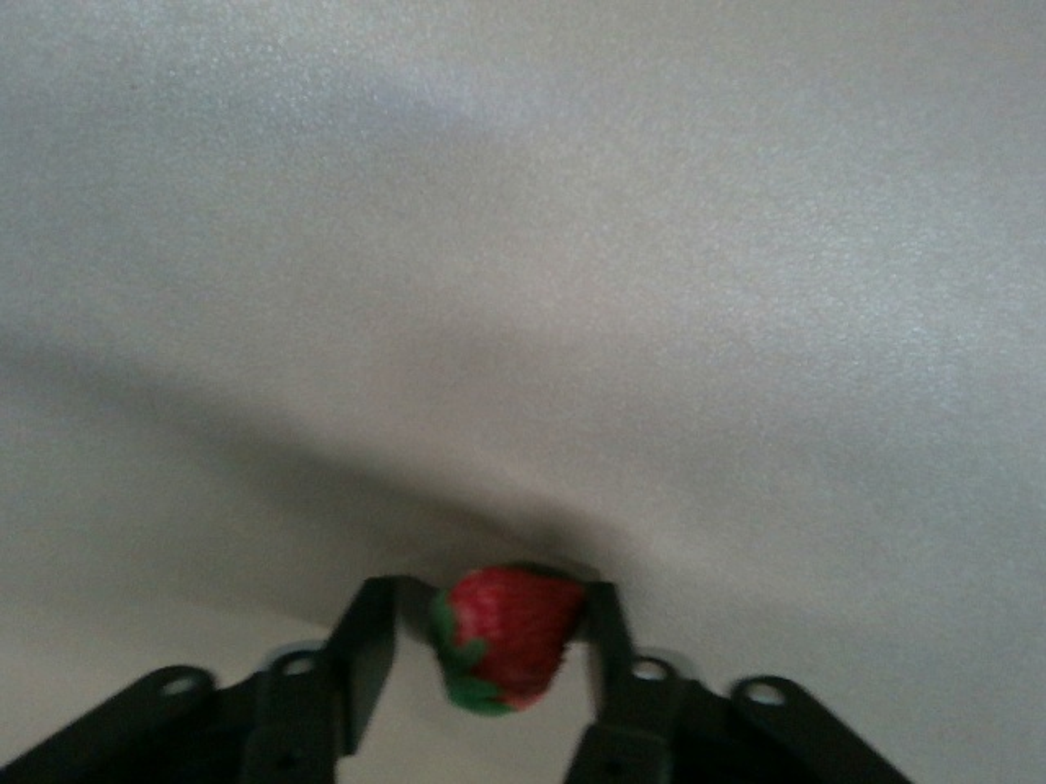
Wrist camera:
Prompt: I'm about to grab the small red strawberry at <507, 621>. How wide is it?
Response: ~1.1 inches.

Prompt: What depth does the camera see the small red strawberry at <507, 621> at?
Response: ~5.1 inches.

